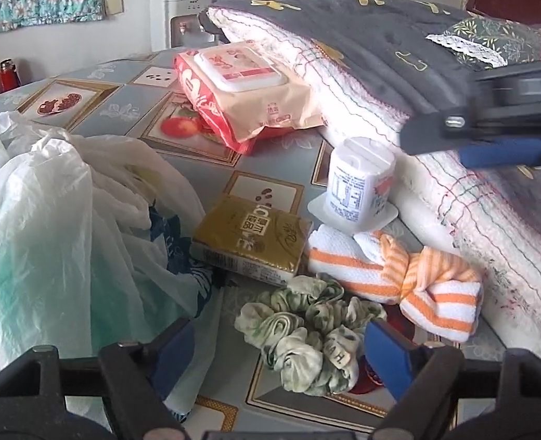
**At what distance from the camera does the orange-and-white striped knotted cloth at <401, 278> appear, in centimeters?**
24.7 cm.

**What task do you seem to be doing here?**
I seem to be reaching toward the bunched green and white fabric, perhaps to pick it up.

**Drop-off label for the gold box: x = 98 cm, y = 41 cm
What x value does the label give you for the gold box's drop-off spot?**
The label gives an x value of 98 cm.

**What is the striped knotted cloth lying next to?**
It is lying next to the bunched green and white fabric, just in front of the white cylindrical container.

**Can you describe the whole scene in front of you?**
I see a table with a patterned covering, holding a gold-coloured box, a white cylindrical container, a red and peach soft package and some bunched fabric pieces. A translucent plastic bag is on the left, and dark quilted fabric with a pale edge runs along the right. My dark gripper parts show at the bottom and on the right.

